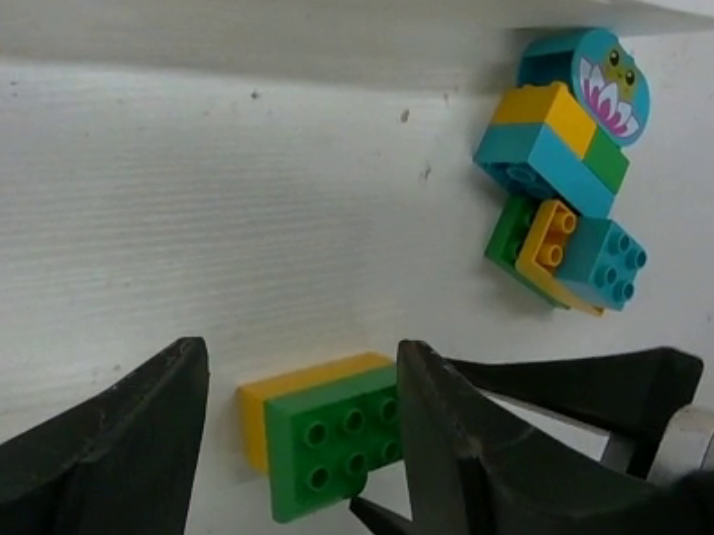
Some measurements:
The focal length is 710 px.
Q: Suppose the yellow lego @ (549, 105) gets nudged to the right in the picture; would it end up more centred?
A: No
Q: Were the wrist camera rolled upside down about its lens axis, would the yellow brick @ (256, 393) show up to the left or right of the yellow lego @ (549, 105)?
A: Right
